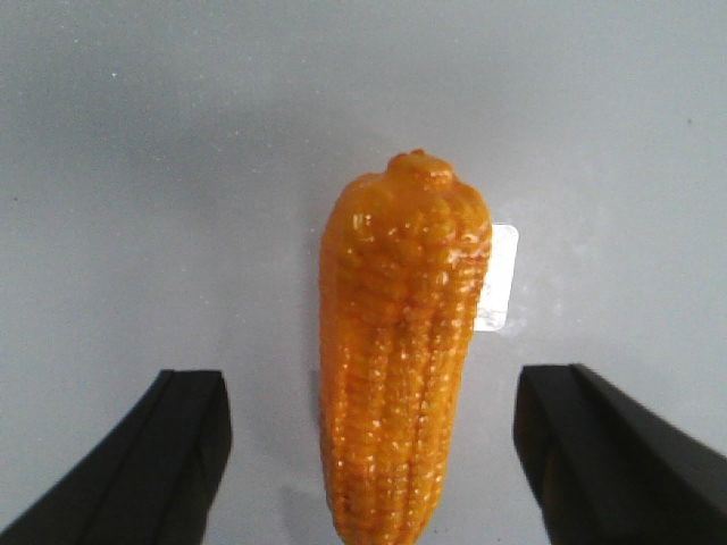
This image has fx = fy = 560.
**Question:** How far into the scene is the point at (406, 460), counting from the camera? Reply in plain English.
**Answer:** The point at (406, 460) is at a depth of 15.6 centimeters.

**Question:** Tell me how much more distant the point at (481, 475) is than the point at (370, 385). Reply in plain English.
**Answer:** Behind the point at (370, 385), at a greater camera distance, sits the point at (481, 475), by 6.2 centimeters.

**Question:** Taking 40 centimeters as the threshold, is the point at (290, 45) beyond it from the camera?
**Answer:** no

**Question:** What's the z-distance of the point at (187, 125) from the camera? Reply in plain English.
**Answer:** The camera sees the point at (187, 125) at a depth of 16.6 centimeters.

